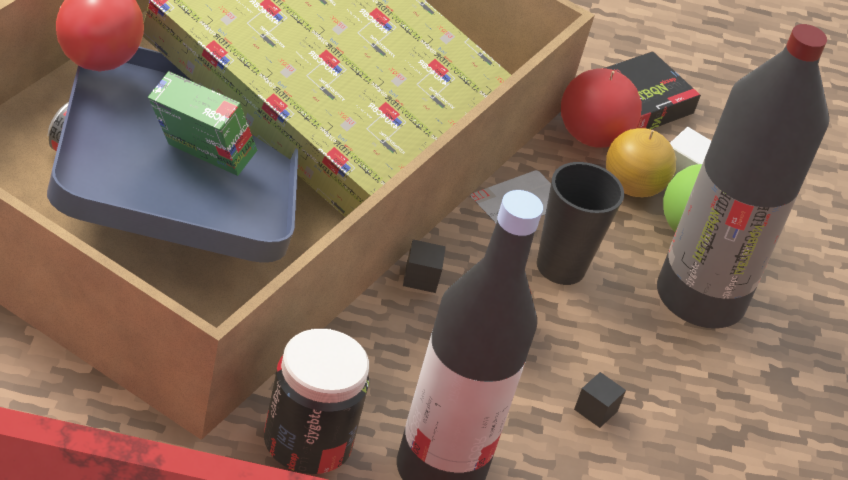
From where this photo was taken, how far away is the box at (203, 123)? No need to be exact.
Answer:
5 feet
Check whether the distance from the camera to the cube at (599, 399) exceeds 7 feet. Reply YES or NO.
Answer:
NO
Distance of the cup at (576, 220) from the lens? No need to be exact.
Answer:
6 feet
Report the point-to-point distance between the cup at (576, 220) and the box at (203, 123). No need to be exact.
Answer:
1 foot
Taking 10 feet as the threshold, is the bottle at (475, 356) beyond it from the camera? Reply YES or NO.
Answer:
NO
